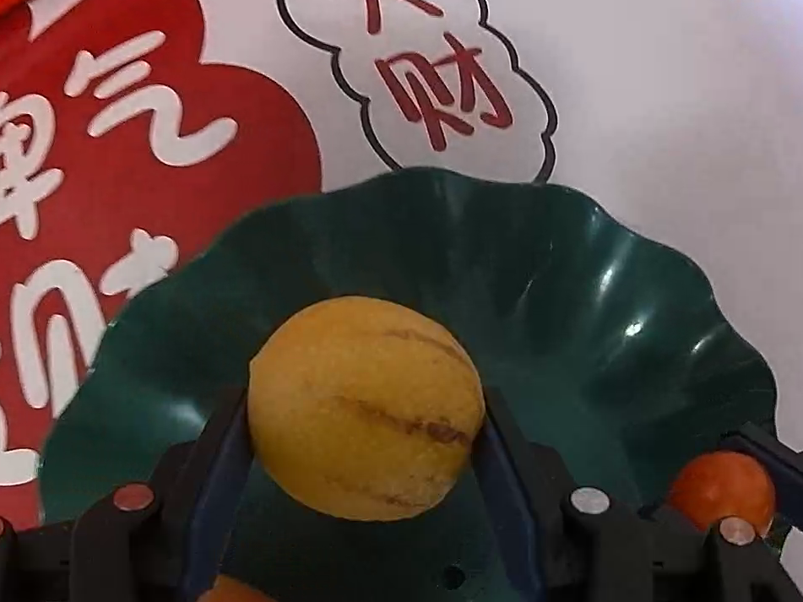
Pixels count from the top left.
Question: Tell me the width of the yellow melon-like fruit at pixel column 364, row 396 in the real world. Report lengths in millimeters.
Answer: 46 mm.

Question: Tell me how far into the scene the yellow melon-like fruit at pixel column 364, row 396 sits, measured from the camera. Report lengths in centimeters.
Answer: 9.2 cm.

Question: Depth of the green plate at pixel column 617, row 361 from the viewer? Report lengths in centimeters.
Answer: 14.1 cm.

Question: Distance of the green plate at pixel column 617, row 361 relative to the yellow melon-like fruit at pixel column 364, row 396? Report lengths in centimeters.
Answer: 9.2 cm.

